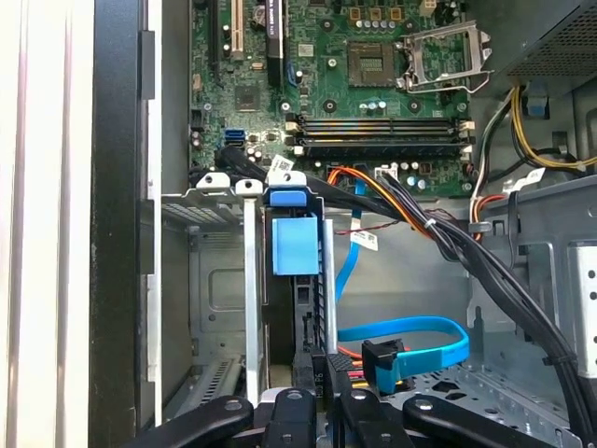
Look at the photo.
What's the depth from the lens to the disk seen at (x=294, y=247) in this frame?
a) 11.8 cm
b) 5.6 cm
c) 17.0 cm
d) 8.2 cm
c
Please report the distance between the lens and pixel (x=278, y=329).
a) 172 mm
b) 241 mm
a
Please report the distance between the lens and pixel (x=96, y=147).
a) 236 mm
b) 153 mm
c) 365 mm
b
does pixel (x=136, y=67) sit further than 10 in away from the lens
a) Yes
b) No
b
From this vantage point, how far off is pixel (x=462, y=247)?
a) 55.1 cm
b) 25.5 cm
b
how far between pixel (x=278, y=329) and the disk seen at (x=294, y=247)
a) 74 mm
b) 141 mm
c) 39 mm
c
